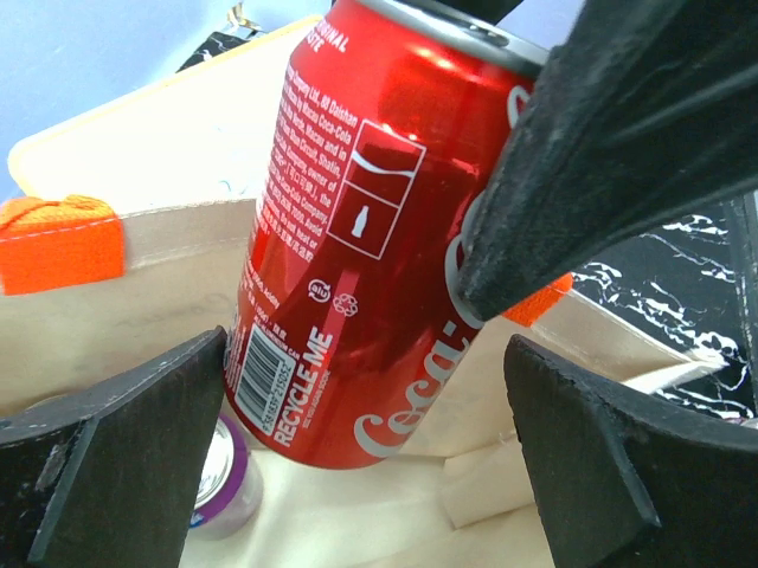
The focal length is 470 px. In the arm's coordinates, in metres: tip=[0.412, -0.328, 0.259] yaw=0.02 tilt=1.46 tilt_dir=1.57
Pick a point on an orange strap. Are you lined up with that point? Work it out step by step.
Orange strap: at (56, 243)
Going straight down, the gripper lands at: (364, 346)
Error right in the image ≈ -0.103 m
Error up in the image ≈ 0.029 m
Image right, in the arm's axes = (cos(yaw), sin(yaw)) = (cos(0.02), sin(0.02)) = (1.000, 0.020)
Image up, in the arm's axes = (-sin(yaw), cos(yaw)) = (-0.020, 1.000)
Move = error right * image right + error up * image up = -0.103 * (1.000, 0.020) + 0.029 * (-0.020, 1.000) = (-0.104, 0.027) m
Goal = tip + move = (0.412, -0.328) + (-0.104, 0.027) = (0.308, -0.301) m
Length of the move = sqrt((-0.104)^2 + 0.027^2) = 0.107 m
Lined up (within 0.02 m)? 0.107 >= 0.02, so no
